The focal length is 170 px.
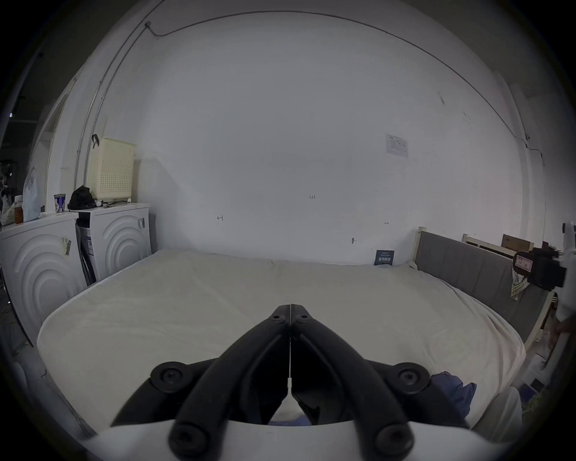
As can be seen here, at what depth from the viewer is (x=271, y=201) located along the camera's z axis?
3.812 ft

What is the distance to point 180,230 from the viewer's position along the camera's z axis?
3.907 ft

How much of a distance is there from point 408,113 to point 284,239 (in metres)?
1.57

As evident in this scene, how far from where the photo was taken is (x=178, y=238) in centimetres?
120.1

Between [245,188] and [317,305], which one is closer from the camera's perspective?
[317,305]

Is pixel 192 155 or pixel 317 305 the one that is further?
pixel 192 155

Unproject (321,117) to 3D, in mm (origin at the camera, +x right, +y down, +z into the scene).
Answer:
(239, -826, 1057)

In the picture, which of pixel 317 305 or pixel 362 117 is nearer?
pixel 317 305

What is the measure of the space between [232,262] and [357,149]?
117.2cm

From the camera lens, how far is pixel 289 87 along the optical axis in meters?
1.00

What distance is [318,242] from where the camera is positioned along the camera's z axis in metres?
1.21

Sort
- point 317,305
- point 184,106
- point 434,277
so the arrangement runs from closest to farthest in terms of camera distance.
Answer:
point 317,305, point 434,277, point 184,106

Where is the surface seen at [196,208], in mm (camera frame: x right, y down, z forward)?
(-693, -173, 1165)

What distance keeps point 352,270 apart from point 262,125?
118.8 centimetres

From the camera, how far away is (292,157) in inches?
43.75

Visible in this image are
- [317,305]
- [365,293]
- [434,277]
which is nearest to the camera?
[317,305]

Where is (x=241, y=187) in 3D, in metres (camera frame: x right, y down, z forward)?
(-0.326, -0.308, 1.144)

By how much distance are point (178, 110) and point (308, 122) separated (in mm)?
1105

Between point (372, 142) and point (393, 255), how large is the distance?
916 millimetres

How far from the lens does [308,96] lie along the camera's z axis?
1022 mm

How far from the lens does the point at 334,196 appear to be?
116.0 centimetres

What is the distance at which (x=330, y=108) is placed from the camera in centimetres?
104.2

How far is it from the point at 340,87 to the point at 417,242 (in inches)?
54.73
